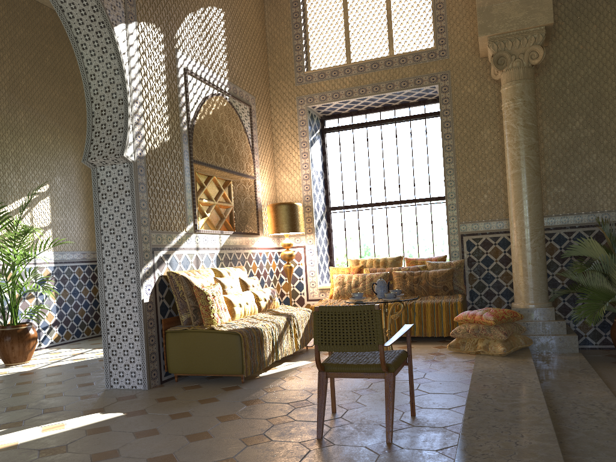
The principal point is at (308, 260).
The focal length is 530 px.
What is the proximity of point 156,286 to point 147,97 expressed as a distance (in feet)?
8.93

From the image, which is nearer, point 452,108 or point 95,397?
point 95,397

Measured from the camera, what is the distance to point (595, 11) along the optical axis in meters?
9.73

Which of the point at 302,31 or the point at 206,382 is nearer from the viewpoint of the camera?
the point at 206,382

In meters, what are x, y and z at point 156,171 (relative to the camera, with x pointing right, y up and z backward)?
(-2.20, 1.30, -7.74)

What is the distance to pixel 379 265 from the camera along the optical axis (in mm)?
10894

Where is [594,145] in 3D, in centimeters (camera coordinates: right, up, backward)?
(526, 212, -979)

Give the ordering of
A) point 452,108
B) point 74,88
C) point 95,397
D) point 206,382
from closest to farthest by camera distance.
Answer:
point 95,397 < point 206,382 < point 452,108 < point 74,88

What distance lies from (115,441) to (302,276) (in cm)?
700

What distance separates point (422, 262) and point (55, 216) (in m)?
8.46

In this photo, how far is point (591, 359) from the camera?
29.8 feet

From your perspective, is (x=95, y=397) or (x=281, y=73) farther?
(x=281, y=73)

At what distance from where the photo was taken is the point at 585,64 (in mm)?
9807

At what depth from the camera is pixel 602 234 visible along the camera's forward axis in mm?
9783

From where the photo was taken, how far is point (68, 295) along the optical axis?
41.6ft

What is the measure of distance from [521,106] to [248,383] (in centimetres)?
665

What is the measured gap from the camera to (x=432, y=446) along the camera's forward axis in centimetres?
449

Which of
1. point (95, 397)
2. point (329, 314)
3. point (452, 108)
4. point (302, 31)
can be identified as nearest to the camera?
point (329, 314)

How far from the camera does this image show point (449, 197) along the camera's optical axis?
10.7 m

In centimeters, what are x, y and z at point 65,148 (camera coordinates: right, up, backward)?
(-585, 270, -1287)

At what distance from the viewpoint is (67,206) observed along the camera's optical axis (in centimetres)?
1281

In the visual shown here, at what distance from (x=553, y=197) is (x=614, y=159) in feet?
3.93

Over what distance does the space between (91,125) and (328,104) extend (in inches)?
222
